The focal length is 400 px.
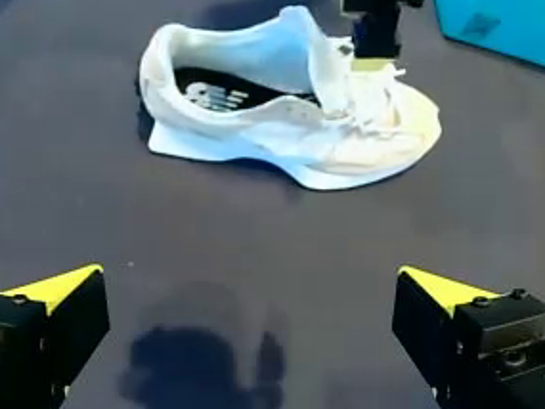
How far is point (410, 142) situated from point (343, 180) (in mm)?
72

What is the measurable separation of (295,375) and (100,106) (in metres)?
0.32

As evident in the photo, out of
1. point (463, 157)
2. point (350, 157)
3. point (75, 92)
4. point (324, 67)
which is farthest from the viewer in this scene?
point (463, 157)

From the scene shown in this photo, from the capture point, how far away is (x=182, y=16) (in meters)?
0.41

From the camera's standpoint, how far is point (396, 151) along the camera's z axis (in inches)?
13.93

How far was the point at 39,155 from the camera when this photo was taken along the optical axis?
351 mm

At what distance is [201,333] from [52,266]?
0.484 feet

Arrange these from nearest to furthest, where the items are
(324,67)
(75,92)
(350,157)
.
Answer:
(324,67) < (350,157) < (75,92)

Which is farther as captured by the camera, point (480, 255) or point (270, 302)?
point (480, 255)

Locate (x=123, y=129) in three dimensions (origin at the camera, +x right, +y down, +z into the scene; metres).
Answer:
(-0.147, -0.071, 0.372)

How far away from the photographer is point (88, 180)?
354mm

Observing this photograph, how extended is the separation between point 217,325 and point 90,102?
0.827 feet

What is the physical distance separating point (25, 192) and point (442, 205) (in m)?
0.42

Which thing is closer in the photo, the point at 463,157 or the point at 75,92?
the point at 75,92

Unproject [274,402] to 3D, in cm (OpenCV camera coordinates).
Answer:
(0.4, 17.9, 33.1)

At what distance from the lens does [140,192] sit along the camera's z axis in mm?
360

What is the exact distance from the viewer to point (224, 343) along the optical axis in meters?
0.34

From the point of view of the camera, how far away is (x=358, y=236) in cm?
38.2

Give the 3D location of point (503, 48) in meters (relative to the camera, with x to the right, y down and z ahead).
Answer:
(0.330, -0.202, 0.468)

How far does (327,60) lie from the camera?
29.1 centimetres

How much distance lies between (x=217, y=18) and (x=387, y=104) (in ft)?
0.74

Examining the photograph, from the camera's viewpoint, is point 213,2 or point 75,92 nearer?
point 75,92

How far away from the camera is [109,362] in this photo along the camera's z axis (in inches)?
12.48
